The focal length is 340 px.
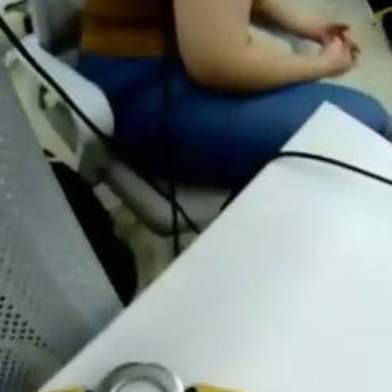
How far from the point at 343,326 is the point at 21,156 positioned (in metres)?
0.15

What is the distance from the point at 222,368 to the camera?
0.12m

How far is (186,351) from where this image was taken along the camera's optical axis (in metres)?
0.13

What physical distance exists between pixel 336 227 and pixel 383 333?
0.06m

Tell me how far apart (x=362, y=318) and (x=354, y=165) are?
4.36 inches

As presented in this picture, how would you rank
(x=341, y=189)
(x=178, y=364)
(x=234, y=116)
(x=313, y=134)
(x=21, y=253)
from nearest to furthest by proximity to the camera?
(x=21, y=253), (x=178, y=364), (x=341, y=189), (x=313, y=134), (x=234, y=116)

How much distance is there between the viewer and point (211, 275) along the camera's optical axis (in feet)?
0.50

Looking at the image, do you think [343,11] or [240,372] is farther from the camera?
[343,11]

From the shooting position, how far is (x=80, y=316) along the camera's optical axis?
5.02 inches

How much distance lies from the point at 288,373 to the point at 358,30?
392.3 cm

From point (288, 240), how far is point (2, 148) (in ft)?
0.46

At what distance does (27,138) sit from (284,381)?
0.13 metres

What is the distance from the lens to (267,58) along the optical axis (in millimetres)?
409

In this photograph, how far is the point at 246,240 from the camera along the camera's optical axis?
167mm

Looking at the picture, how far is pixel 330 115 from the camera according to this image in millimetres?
257

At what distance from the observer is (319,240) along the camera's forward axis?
0.17 m

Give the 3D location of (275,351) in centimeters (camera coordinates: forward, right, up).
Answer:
(13.2, 3.7, -6.5)

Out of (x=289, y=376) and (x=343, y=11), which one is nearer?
(x=289, y=376)

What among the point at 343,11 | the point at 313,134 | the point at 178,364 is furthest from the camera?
the point at 343,11

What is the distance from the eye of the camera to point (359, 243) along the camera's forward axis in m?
0.18

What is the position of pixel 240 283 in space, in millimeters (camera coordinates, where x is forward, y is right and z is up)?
(151, 21, -39)

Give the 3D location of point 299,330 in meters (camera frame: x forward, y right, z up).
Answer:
(0.140, 0.049, -0.058)

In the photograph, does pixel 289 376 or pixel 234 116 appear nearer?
pixel 289 376
